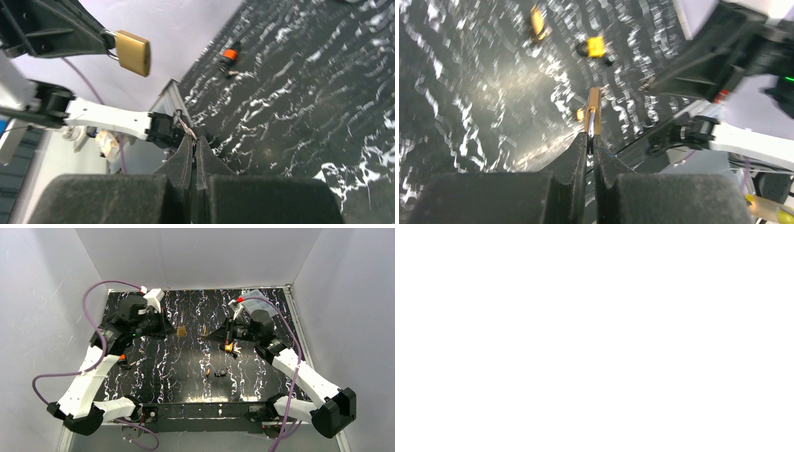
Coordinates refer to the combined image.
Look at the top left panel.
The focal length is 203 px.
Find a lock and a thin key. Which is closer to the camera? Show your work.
Lock: at (132, 52), depth ≈ 18.2 cm
Thin key: at (186, 127), depth ≈ 62.5 cm
Depths: 18.2 < 62.5
Closer to the camera: lock
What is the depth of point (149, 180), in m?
0.034
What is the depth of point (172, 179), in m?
0.072
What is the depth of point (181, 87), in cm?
77.5
